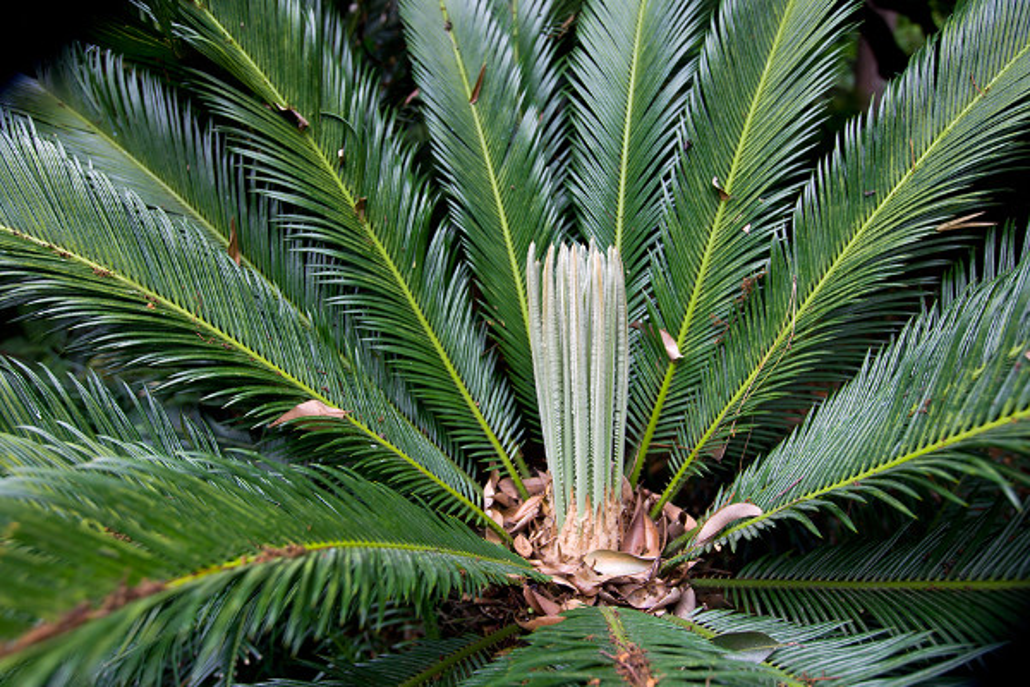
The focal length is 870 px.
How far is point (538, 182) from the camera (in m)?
1.470
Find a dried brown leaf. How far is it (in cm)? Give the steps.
Location: (727, 519)
Opposite edges: (696, 540), (756, 505)
Size in the image = sqrt((756 - 696)^2 + (540 - 505)^2) = 69 px
Actual size: about 9.4 cm
Distance = focal length * actual size / size in the image = 870 * 9.4 / 69 = 118.5 cm
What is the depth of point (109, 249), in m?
1.189
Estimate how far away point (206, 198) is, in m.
1.400
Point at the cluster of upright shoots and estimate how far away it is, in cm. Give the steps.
Location: (582, 387)
Opposite edges: (575, 246), (589, 548)
Size in the image = sqrt((589 - 575)^2 + (548 - 246)^2) = 302 px
Actual size: about 41.6 cm
Distance = focal length * actual size / size in the image = 870 * 41.6 / 302 = 119.8 cm
